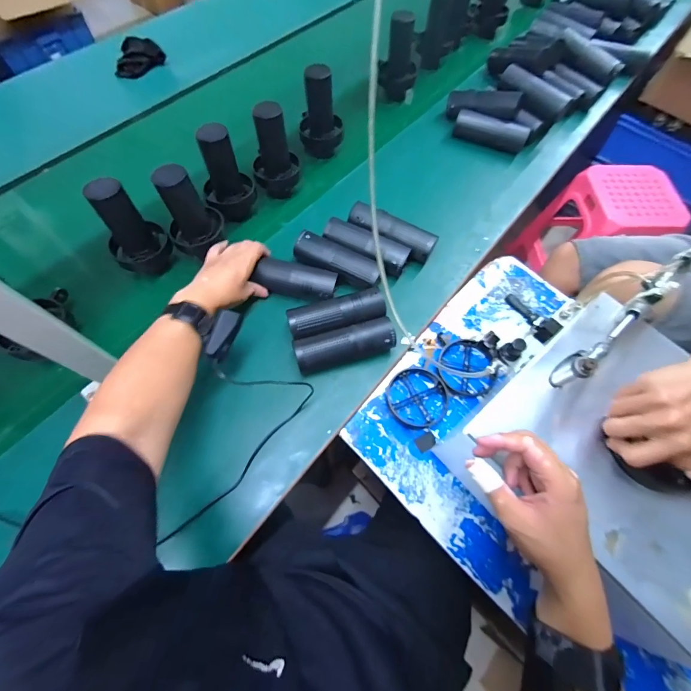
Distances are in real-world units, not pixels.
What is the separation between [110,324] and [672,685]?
0.97 m

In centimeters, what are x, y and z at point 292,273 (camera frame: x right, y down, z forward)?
(-9.0, -12.3, 58.4)

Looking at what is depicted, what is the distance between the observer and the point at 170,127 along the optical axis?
2.827ft

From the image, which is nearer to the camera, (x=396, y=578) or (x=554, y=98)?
(x=396, y=578)

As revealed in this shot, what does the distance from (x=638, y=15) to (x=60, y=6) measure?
8.316 ft

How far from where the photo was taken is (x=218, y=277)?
1.683 ft

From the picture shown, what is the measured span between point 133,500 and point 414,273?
55.9cm

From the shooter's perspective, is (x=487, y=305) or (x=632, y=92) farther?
(x=632, y=92)

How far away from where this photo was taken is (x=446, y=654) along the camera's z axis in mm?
448

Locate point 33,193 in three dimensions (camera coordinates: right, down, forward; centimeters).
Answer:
(-114.9, -55.8, 126.4)

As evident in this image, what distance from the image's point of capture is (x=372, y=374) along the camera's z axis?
23.18 inches

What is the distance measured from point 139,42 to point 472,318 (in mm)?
1093

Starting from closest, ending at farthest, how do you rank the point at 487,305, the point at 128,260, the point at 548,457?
the point at 548,457, the point at 128,260, the point at 487,305

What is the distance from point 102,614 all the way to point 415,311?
0.55 metres

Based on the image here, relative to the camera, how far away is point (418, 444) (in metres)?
0.54

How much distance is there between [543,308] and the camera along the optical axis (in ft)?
2.15

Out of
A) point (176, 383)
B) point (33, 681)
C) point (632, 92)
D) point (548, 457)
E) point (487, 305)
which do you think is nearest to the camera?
point (33, 681)

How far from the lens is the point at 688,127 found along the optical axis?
131.6 centimetres

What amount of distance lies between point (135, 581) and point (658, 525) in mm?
500

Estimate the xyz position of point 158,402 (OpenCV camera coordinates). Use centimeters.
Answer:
(-21.6, 6.6, 39.8)

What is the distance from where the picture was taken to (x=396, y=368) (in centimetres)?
60.0

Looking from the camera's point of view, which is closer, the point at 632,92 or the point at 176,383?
the point at 176,383

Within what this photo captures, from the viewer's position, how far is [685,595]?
0.34 meters
